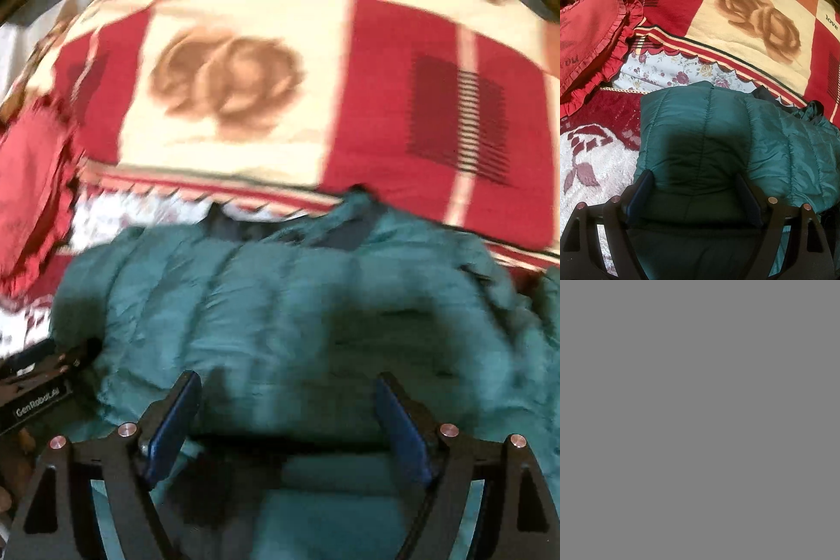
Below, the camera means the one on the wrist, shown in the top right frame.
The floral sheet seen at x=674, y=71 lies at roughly 222 mm from the camera.
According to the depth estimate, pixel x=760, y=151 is 115 mm from the camera.
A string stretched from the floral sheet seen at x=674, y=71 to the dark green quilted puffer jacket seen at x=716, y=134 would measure 175 mm.
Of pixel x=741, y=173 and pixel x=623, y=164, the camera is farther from pixel x=623, y=164.
